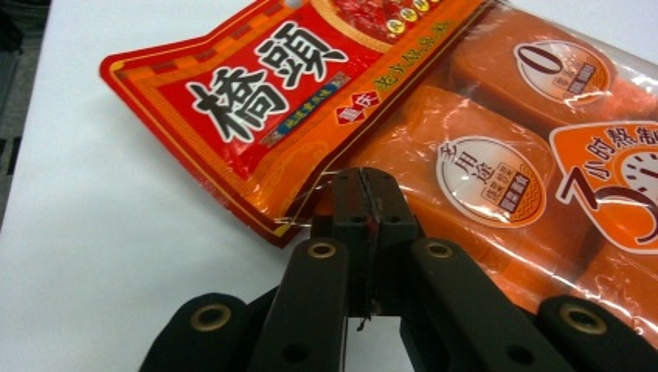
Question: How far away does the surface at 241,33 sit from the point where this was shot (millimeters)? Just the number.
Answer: 148

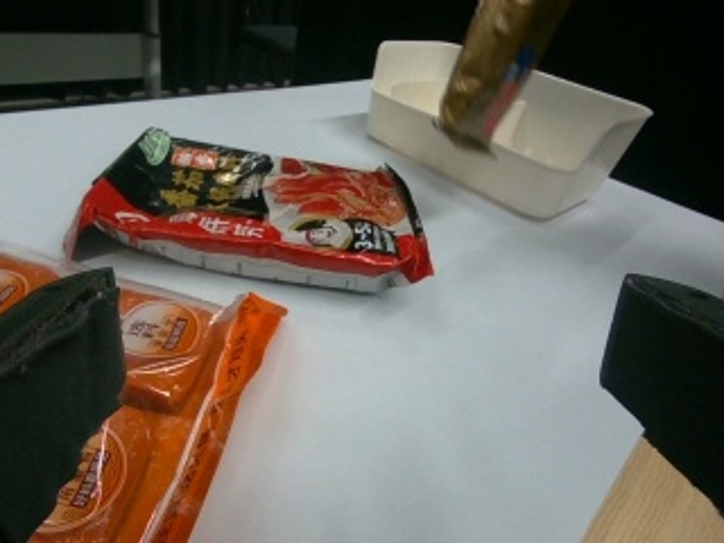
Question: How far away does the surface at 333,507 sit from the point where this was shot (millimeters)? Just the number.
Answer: 182

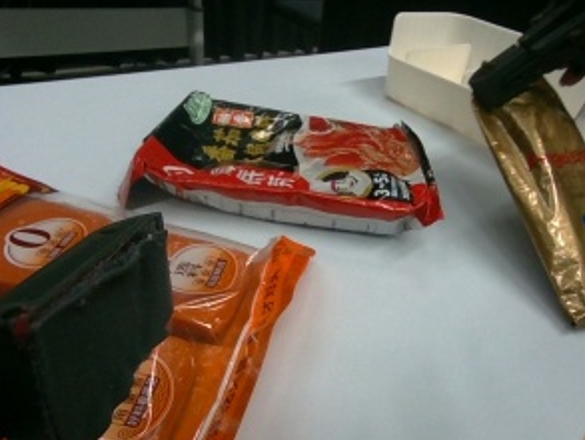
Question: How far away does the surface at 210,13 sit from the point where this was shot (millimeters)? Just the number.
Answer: 2337

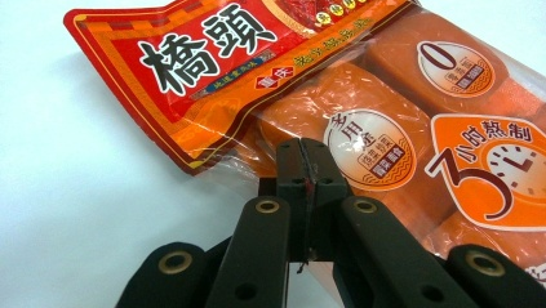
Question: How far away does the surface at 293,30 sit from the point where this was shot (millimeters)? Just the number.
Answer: 135

